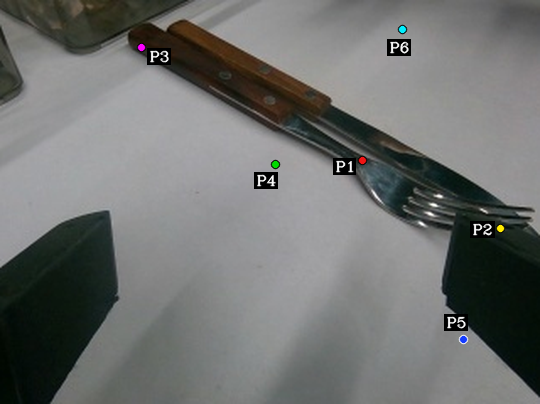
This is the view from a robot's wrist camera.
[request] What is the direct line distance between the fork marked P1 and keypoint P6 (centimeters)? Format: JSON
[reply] {"answer_cm": 14.3}
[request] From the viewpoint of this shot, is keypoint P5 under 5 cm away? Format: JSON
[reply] {"answer": false}
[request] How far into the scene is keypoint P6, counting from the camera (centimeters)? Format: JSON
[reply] {"answer_cm": 25.6}
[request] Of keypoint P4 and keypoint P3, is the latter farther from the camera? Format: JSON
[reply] {"answer": true}
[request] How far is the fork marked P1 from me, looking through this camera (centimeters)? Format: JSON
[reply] {"answer_cm": 16.7}
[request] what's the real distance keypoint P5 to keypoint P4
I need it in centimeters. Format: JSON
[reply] {"answer_cm": 9.7}
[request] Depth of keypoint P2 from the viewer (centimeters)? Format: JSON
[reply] {"answer_cm": 8.3}
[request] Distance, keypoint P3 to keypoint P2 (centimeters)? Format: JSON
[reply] {"answer_cm": 18.1}
